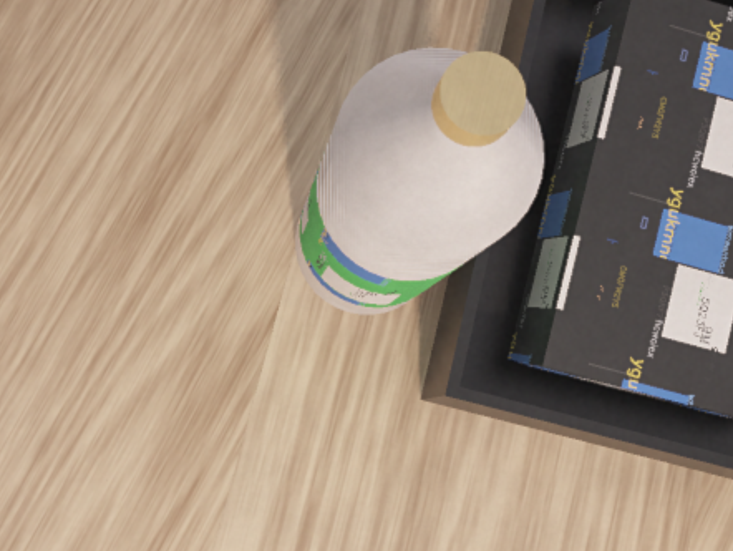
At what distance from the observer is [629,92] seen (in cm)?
62.9

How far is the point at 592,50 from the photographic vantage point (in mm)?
671

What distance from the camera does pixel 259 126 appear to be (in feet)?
2.277

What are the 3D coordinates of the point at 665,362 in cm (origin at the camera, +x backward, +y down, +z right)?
(-63.1, 4.8, 16.5)

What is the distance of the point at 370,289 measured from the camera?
57.8 cm

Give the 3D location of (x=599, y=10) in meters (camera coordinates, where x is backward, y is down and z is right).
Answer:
(-0.678, -0.158, 0.139)

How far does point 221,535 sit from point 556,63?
359 millimetres

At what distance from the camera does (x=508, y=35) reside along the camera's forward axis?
0.704 metres

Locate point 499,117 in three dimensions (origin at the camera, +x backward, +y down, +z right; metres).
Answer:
(-0.386, -0.054, 0.046)

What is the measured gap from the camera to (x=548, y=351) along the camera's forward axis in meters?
0.618

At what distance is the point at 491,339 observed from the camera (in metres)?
0.691

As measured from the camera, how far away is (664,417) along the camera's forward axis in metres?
0.698

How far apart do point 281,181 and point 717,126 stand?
25.5 cm

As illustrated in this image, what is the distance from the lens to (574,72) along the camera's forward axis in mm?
722
